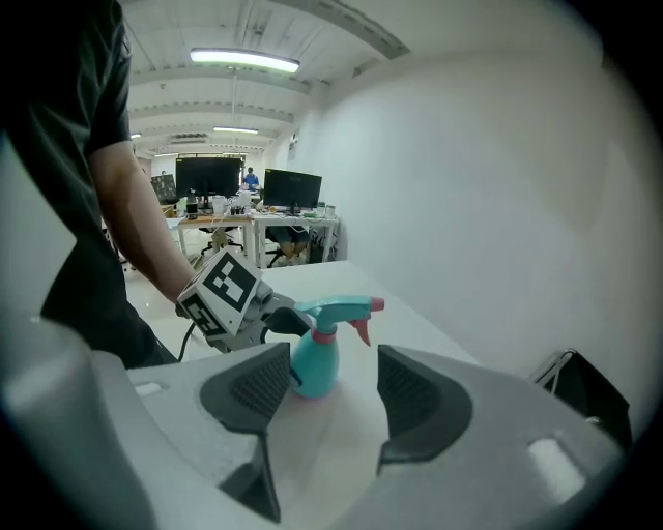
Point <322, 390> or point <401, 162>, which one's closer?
point <322, 390>

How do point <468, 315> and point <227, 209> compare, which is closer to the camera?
point <468, 315>

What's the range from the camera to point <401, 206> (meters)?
1.137m

